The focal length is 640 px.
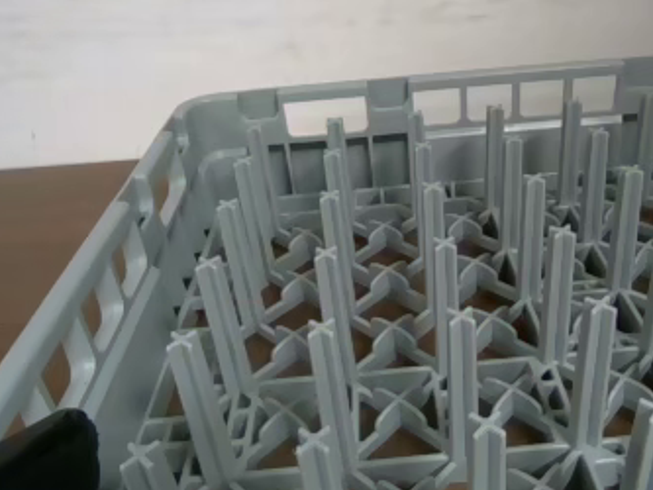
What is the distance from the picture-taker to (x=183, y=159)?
44.0cm

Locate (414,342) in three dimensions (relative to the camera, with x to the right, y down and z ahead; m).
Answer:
(0.048, 0.052, 0.342)

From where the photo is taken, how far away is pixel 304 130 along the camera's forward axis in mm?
492

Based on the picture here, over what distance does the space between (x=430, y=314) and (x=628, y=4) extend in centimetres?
37.7

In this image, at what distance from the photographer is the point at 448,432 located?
28.9 centimetres

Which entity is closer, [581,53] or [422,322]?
[422,322]

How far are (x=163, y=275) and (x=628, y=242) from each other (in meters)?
0.260

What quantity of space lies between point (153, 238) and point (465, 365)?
0.201 metres

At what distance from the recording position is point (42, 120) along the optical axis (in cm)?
63.9

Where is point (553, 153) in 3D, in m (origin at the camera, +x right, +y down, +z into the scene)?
(0.175, -0.070, 0.470)

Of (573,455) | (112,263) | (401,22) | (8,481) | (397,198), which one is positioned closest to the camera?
(8,481)

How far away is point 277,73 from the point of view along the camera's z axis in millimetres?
596

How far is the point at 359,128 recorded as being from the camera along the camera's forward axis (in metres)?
0.497

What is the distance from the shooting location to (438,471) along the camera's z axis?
275 mm

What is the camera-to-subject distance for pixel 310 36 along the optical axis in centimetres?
57.5

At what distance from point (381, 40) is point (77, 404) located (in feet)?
1.375

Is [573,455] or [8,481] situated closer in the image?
[8,481]

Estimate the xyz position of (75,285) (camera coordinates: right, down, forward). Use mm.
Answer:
(-104, 16, 281)

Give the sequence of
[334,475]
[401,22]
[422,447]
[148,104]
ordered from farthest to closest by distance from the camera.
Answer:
[148,104]
[401,22]
[422,447]
[334,475]

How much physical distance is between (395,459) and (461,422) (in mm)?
37

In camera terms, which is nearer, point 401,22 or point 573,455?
point 573,455

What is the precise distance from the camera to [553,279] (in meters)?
0.295

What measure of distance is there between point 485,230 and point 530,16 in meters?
0.233
